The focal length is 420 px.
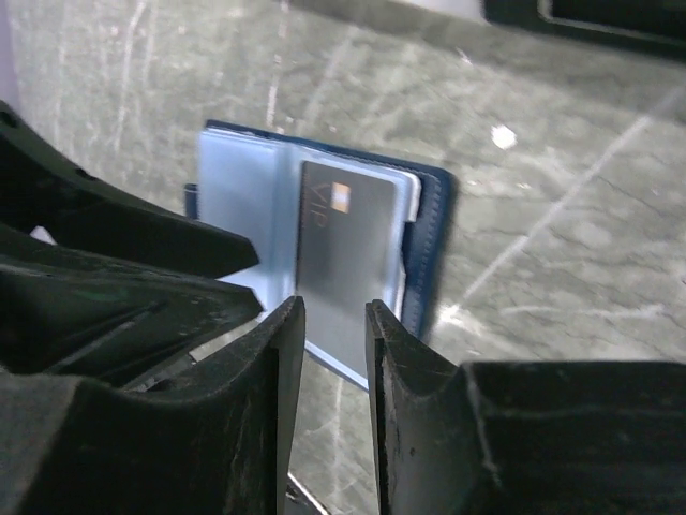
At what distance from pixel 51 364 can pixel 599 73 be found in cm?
19.5

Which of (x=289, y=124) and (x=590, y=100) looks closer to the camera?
(x=590, y=100)

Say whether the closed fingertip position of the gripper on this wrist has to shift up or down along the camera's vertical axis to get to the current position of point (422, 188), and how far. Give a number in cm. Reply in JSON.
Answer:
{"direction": "up", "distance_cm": 4.0}

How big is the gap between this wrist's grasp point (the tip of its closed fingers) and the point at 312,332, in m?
0.058

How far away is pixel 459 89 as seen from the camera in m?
0.140

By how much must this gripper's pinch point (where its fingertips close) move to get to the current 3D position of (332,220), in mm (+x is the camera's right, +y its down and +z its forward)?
(-5, -31, 27)

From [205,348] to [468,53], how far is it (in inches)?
10.53

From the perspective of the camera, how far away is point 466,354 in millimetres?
158

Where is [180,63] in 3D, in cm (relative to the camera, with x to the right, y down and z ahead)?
(-10.4, -11.6, 25.4)

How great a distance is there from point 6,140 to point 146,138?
158mm

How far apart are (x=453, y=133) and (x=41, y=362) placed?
6.38 inches

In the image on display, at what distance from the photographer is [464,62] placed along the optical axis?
137 mm

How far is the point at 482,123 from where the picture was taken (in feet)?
0.449

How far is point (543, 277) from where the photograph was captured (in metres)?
0.133

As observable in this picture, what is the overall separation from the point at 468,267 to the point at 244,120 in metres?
0.143

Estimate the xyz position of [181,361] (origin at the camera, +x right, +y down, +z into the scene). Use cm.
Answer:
(-13.6, 8.5, 33.7)

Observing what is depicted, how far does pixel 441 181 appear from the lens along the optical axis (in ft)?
0.481

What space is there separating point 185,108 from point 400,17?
0.164 metres

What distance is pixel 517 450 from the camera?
0.097 ft

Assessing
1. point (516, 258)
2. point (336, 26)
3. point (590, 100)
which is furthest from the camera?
point (336, 26)

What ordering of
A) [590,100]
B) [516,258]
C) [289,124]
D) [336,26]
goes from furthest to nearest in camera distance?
[289,124], [336,26], [516,258], [590,100]

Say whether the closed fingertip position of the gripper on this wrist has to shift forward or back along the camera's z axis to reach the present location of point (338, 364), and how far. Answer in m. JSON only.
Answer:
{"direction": "forward", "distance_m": 0.045}

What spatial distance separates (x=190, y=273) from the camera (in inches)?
7.71

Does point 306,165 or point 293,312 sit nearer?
point 293,312

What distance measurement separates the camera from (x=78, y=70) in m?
0.371

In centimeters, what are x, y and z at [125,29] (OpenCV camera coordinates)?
(-15.9, -15.8, 29.4)

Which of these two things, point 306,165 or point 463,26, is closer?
point 463,26
